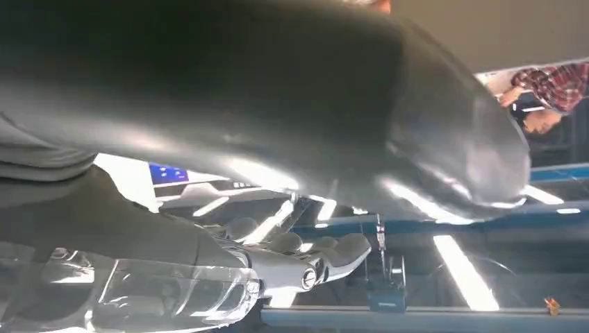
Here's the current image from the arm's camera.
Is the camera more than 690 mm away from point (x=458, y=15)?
nope
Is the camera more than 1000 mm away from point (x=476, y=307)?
yep
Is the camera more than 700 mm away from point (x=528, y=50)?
nope
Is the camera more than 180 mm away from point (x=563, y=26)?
yep
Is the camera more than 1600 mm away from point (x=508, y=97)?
yep
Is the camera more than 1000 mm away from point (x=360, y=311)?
yep
